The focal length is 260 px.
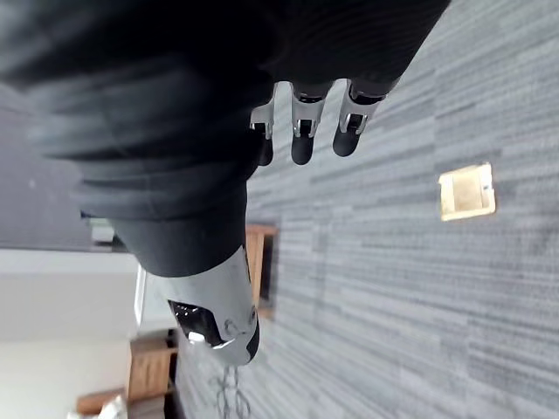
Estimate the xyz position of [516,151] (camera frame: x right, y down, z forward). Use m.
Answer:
(0.484, -0.135, 0.515)

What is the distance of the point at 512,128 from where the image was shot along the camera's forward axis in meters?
0.53

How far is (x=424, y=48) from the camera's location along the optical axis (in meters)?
0.71

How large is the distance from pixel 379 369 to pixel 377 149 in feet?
2.14

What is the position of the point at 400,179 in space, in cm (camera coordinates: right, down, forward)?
(36.1, -11.3, 74.0)

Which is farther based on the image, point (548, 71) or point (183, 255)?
point (548, 71)

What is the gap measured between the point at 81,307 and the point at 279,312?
1.83m

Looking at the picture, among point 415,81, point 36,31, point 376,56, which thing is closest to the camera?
point 36,31

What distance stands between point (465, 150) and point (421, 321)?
1.382 ft

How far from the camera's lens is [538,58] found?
0.49 meters

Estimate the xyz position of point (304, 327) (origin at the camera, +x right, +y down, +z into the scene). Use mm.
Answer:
(131, 439, 1068)

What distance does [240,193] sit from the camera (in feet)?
0.22

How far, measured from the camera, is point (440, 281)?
62.3 centimetres

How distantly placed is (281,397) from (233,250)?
131.5 centimetres

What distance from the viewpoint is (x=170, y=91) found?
0.04 metres

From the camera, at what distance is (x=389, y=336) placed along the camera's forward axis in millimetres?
729

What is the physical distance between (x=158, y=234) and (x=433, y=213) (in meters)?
0.73

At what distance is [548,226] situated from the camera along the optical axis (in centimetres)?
46.4

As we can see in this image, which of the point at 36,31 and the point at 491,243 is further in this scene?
the point at 491,243

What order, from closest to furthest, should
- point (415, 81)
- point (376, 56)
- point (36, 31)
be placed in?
point (36, 31) → point (376, 56) → point (415, 81)

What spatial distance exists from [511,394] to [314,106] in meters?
0.67

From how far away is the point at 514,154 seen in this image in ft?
1.70

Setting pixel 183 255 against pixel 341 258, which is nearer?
pixel 183 255
